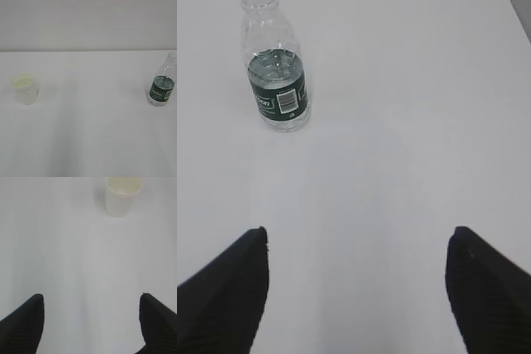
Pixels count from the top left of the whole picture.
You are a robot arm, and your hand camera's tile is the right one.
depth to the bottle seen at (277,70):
35.5 cm
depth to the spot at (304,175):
40.7 cm
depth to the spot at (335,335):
32.1 cm
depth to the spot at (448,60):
50.8 cm
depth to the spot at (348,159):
41.8 cm
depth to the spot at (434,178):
40.5 cm
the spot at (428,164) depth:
41.5 cm
